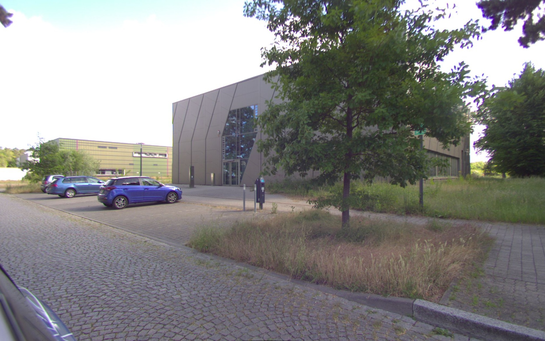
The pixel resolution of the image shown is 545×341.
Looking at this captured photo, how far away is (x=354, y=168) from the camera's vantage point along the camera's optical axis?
5496mm

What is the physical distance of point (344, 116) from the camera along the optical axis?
683 cm

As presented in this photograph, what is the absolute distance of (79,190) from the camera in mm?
20089

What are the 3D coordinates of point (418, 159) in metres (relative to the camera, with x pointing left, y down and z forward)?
(-3.59, -0.24, 6.77)

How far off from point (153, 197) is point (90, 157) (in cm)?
6141

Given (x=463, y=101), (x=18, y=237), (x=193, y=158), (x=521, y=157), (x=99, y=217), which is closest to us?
(x=463, y=101)

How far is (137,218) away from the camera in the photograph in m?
10.6

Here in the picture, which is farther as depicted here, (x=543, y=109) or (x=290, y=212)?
(x=543, y=109)

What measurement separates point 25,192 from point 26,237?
24462mm

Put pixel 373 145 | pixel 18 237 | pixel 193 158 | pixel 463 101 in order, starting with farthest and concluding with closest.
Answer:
pixel 193 158 > pixel 18 237 > pixel 373 145 > pixel 463 101

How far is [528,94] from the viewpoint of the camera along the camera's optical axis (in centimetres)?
401

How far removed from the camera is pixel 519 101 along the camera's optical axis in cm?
397

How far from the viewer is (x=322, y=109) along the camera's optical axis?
16.2 ft

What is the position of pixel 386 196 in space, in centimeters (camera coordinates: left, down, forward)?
(-469, 105, 1128)

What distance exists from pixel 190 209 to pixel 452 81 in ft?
35.8

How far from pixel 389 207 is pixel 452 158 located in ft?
13.9

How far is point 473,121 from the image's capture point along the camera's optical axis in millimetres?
5012

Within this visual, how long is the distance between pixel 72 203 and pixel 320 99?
17.1m

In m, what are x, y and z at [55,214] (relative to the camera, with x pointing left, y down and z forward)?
(8.84, 1.80, 11.78)

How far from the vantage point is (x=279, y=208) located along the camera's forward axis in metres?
12.0

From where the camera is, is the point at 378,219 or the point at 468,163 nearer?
the point at 378,219

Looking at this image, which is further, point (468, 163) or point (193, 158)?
point (468, 163)

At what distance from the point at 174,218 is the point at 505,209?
1132cm
